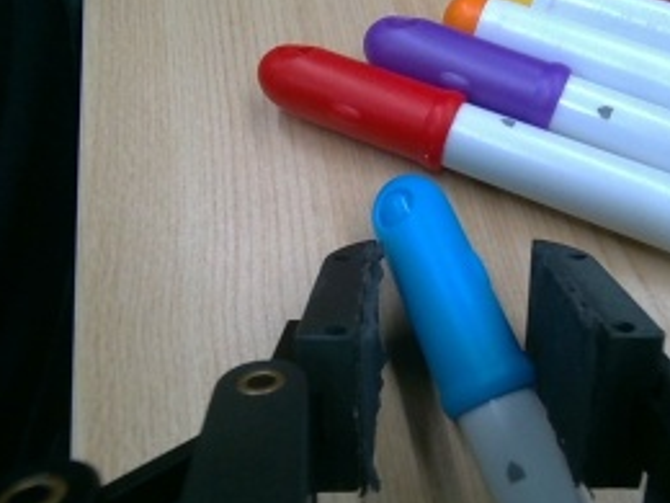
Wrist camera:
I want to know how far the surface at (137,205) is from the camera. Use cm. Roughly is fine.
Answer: 13
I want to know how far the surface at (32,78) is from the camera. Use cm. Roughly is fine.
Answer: 18
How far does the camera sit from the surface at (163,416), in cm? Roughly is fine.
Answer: 11
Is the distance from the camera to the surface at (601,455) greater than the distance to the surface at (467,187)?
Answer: No.
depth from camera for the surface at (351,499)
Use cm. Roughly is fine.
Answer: 10
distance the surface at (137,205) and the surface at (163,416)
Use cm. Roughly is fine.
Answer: 5
